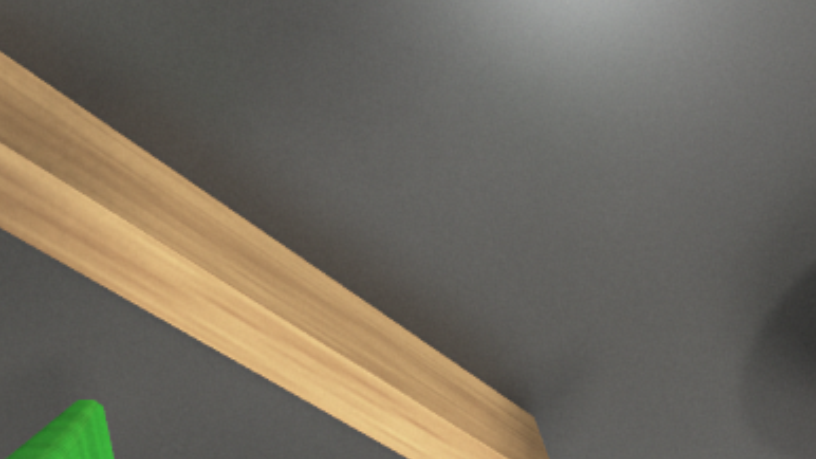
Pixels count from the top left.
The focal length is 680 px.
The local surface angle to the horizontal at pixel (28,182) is 0°.
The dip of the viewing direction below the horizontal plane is 55°.
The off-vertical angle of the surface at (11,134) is 1°.
